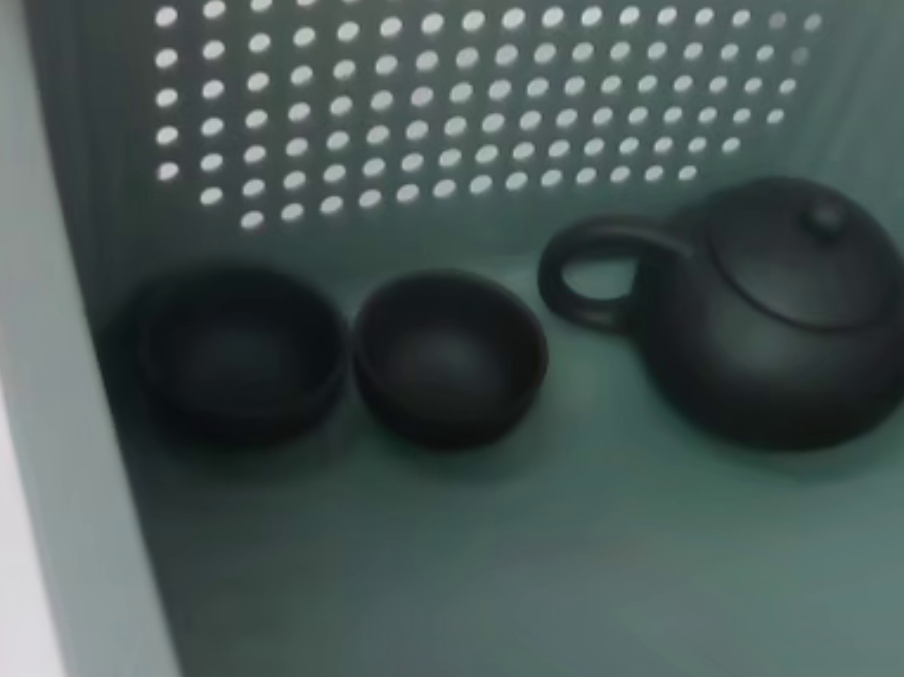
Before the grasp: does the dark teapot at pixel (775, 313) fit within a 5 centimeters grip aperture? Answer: no
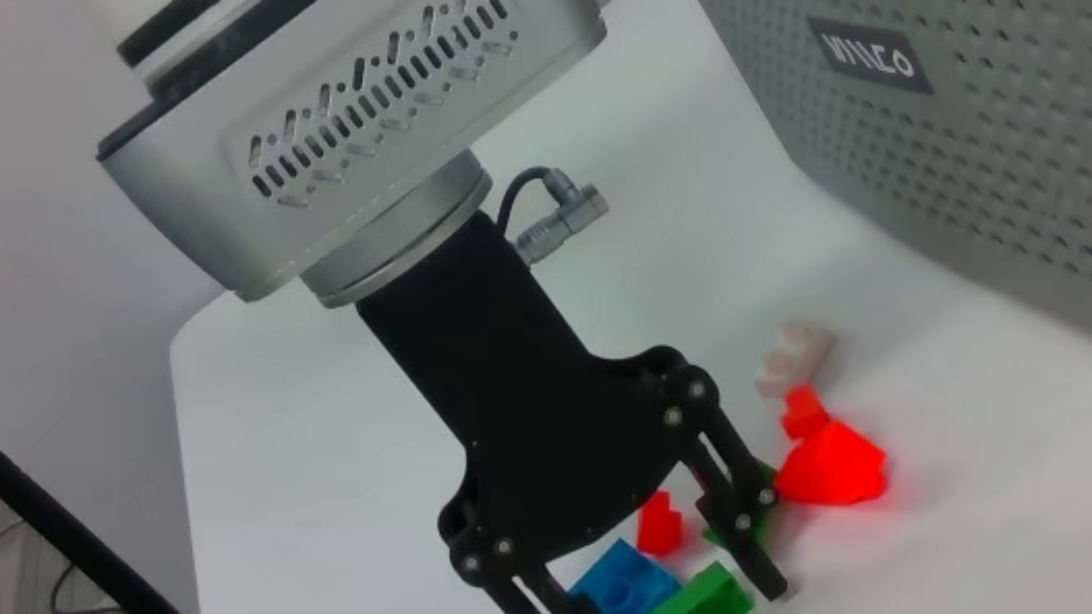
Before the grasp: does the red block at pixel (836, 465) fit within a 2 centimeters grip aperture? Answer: no
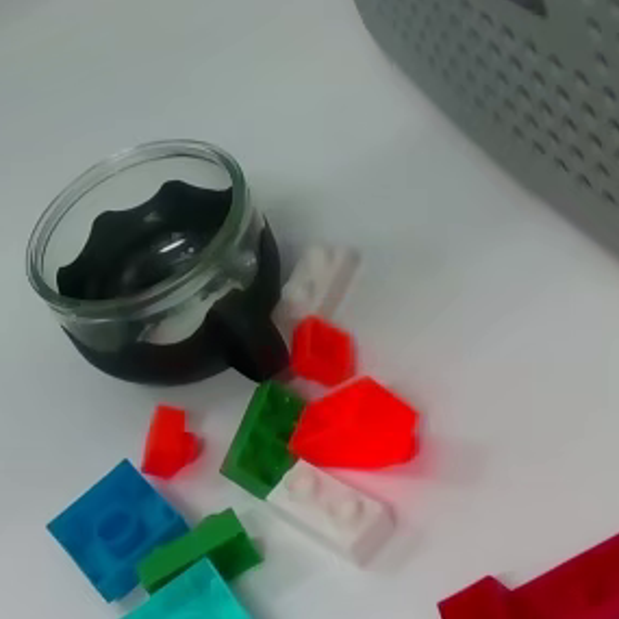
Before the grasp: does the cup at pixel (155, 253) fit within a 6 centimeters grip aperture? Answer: no
